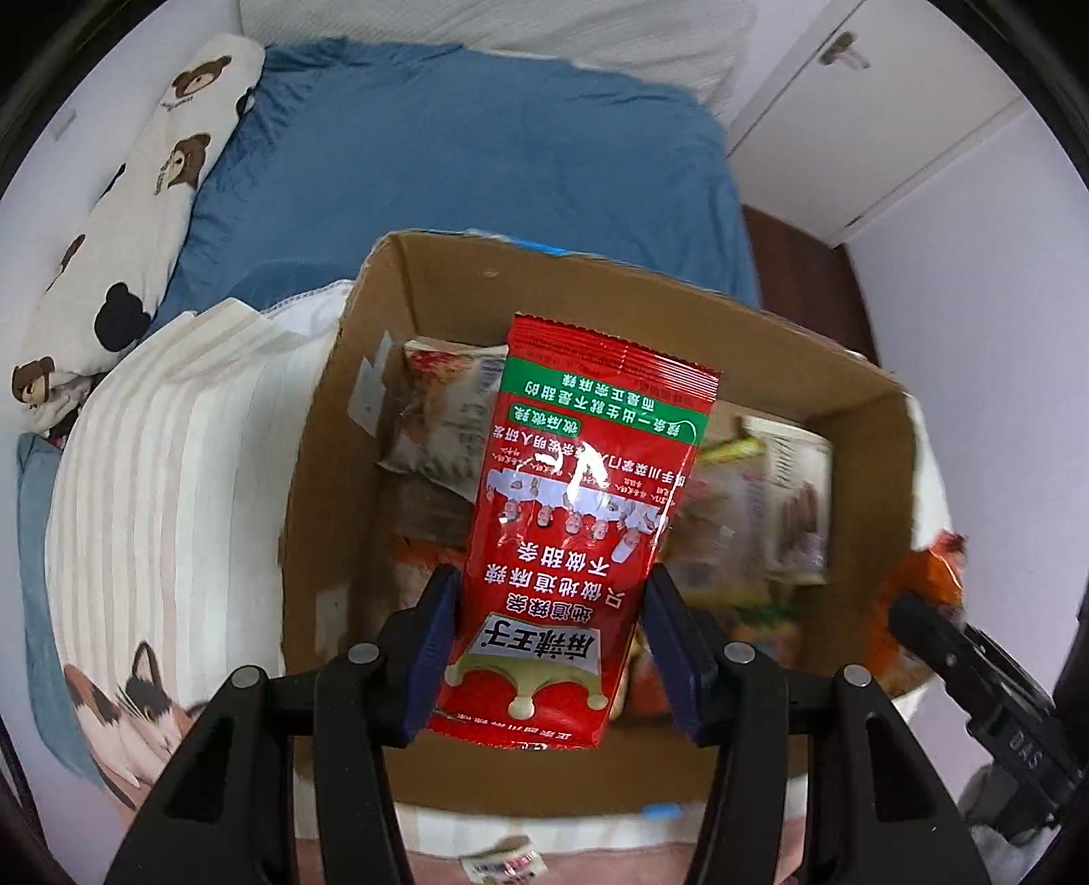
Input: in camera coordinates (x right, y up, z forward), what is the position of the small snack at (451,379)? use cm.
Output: (-5.1, 4.4, 22.4)
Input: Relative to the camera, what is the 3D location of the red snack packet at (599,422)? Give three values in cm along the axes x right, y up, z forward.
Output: (1.3, 0.9, 10.1)
